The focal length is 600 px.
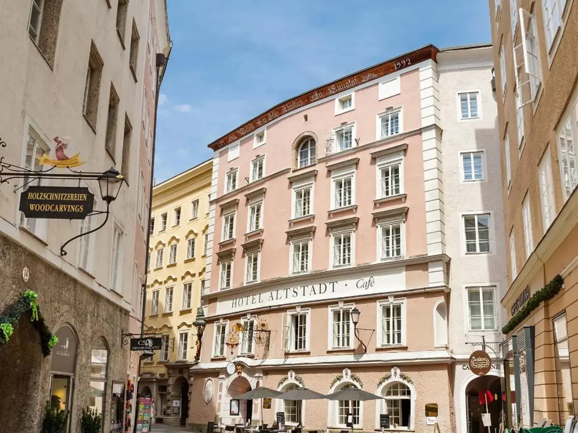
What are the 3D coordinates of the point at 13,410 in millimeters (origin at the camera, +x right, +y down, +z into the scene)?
(-5236, 3712, 11663)

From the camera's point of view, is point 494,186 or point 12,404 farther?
point 494,186

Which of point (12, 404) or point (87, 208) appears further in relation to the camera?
point (12, 404)

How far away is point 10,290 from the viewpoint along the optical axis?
10.1 m

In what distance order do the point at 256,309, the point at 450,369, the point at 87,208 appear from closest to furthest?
the point at 87,208 → the point at 450,369 → the point at 256,309

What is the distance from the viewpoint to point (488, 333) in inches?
963

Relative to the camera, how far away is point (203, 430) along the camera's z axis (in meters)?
34.1

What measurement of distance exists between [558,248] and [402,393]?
46.5 feet

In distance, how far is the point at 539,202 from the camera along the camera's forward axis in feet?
48.4

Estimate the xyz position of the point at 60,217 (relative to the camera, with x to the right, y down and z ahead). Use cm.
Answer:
(-327, 3, 885)

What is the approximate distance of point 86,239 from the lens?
14.6m

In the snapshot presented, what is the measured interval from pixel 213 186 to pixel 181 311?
863 centimetres

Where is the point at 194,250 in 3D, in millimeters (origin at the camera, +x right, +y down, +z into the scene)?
(-6317, 2312, 40905)

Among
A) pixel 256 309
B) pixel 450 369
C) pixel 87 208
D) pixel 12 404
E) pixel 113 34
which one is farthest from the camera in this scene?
pixel 256 309

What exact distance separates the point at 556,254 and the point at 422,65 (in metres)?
17.9

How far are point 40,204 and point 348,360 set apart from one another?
20344 mm

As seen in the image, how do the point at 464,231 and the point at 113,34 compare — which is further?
the point at 464,231

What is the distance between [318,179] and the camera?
105 feet

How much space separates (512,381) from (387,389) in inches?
259

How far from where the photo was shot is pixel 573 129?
1112 centimetres

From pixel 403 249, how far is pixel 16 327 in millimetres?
19141

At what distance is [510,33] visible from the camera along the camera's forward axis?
59.7 ft

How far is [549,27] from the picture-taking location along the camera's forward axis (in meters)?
12.8
